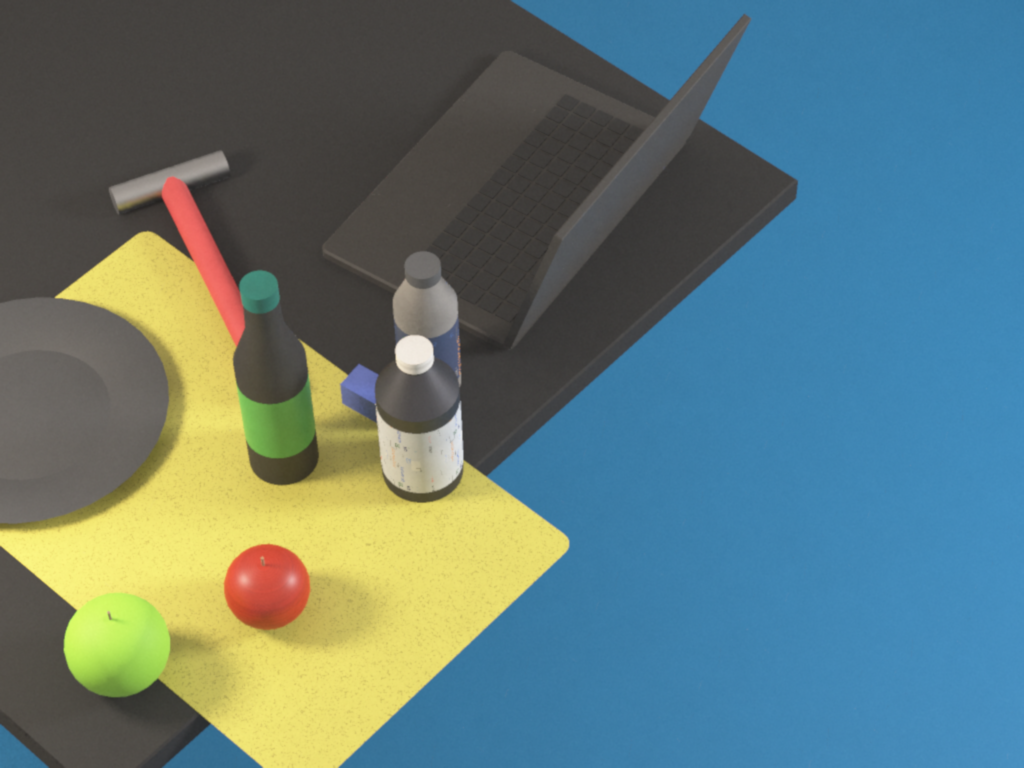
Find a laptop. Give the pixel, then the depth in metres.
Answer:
(519,188), 2.287 metres

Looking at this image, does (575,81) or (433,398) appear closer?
(433,398)

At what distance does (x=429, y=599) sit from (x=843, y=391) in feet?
3.662

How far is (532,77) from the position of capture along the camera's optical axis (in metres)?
2.375

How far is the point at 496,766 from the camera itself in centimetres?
271.5

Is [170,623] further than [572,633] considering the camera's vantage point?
No

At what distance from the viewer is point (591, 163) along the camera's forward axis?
2.305 m

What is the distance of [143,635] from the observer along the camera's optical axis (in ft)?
6.334

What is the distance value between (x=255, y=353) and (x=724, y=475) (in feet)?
3.564

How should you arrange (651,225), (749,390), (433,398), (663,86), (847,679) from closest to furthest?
(433,398) < (651,225) < (847,679) < (749,390) < (663,86)

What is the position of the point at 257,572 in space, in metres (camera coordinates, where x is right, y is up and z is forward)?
(-0.204, -0.151, 1.970)

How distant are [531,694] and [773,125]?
933 mm

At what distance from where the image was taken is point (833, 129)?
10.800 feet

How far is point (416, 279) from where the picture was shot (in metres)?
2.036

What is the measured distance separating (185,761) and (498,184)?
820 millimetres

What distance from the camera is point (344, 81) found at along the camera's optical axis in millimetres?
2392

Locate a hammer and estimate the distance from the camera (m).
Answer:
(190, 225), 2.247 m

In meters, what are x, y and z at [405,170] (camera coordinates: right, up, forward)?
(-0.100, 0.200, 2.304)

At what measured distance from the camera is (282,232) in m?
2.275
